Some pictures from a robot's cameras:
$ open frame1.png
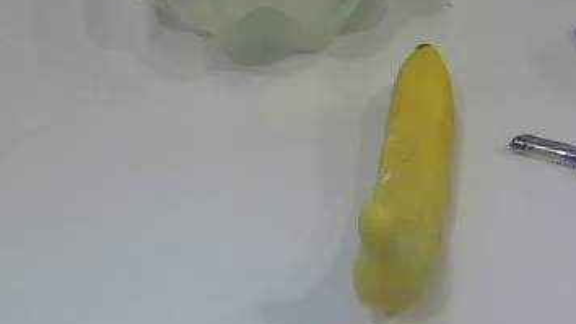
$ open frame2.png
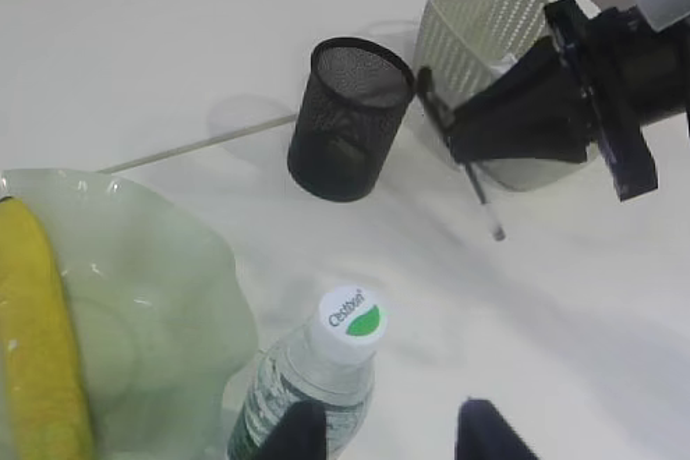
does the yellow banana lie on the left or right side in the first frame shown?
Right
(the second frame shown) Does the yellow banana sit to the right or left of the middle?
Left
